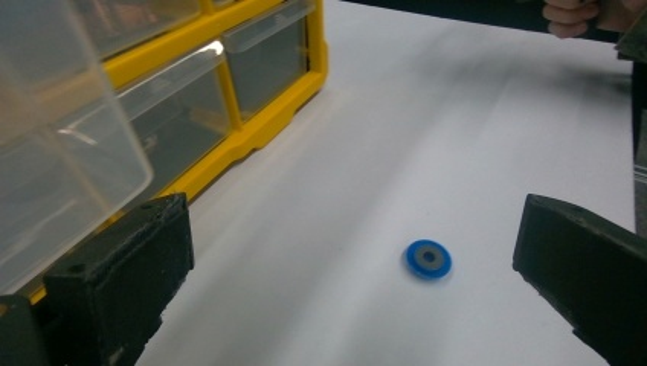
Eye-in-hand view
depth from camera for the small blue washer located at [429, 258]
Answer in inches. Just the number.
8.6
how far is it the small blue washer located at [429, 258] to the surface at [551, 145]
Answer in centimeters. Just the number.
18.1
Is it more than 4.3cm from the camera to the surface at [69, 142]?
yes
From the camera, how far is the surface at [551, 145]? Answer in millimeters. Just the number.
300
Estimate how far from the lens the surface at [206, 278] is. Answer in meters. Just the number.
0.219
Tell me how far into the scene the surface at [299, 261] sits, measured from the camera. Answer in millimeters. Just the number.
226
